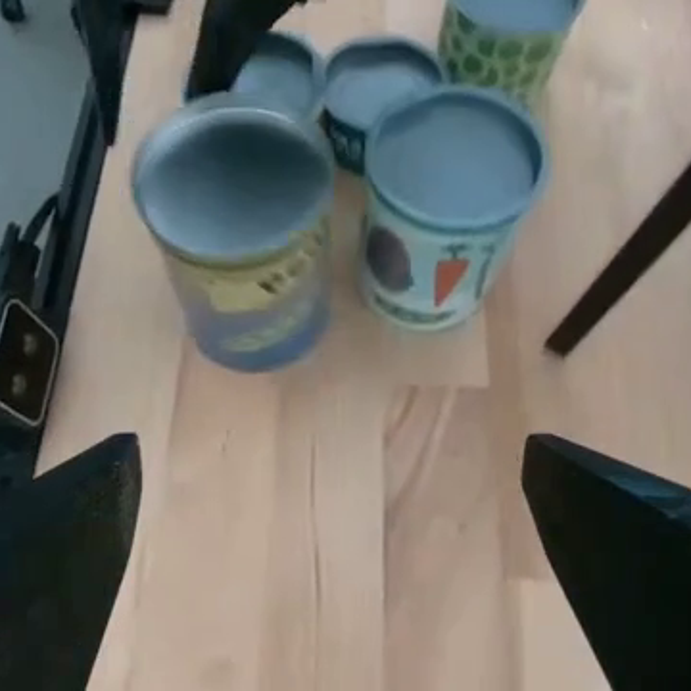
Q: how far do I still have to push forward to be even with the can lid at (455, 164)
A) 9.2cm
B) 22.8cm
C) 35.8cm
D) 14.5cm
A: D)
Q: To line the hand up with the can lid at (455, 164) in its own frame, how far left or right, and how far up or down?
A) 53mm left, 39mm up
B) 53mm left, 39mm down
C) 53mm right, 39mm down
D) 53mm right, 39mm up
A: D)
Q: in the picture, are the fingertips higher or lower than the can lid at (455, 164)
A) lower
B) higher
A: A)
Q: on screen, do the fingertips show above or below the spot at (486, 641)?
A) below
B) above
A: B)
